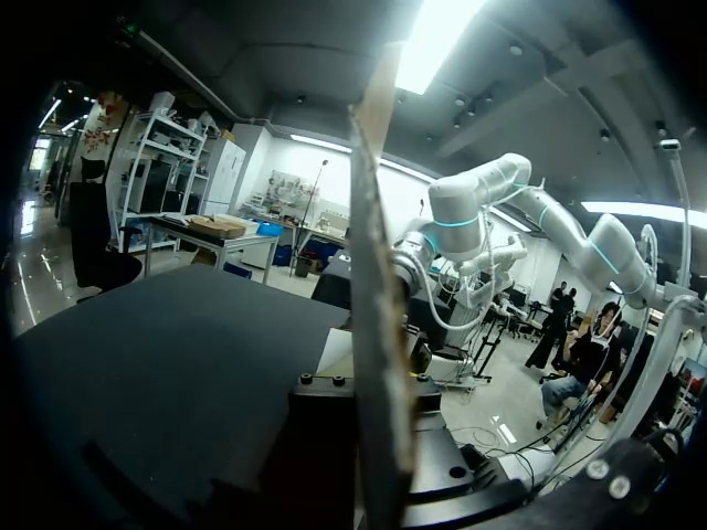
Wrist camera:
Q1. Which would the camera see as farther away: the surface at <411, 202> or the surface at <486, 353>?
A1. The surface at <411, 202>

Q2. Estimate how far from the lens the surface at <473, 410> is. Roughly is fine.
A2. 147 cm

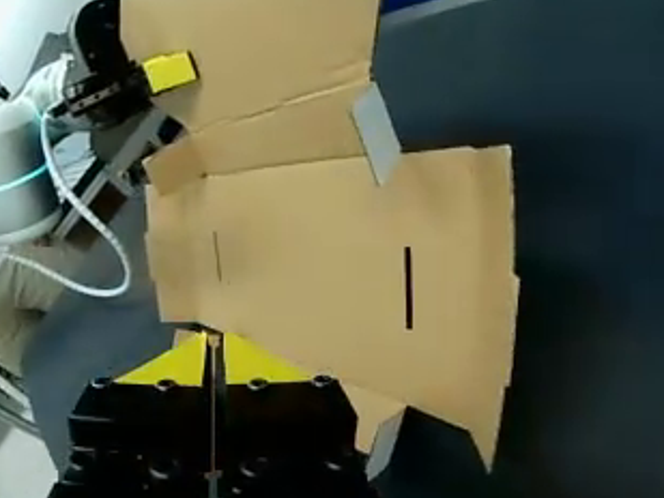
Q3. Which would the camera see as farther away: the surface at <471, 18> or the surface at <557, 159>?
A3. The surface at <471, 18>

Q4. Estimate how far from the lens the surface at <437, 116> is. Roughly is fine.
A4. 41 cm

